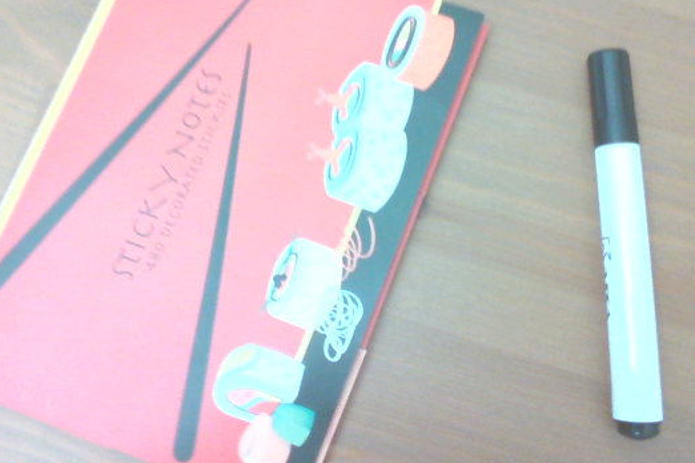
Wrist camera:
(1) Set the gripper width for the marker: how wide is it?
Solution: 15 millimetres
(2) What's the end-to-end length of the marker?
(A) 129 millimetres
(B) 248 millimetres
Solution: A
